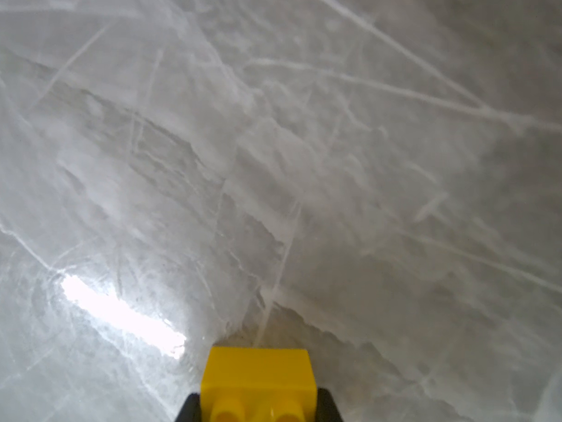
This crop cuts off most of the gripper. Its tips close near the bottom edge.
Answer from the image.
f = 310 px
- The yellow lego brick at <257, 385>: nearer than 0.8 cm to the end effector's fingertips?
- no
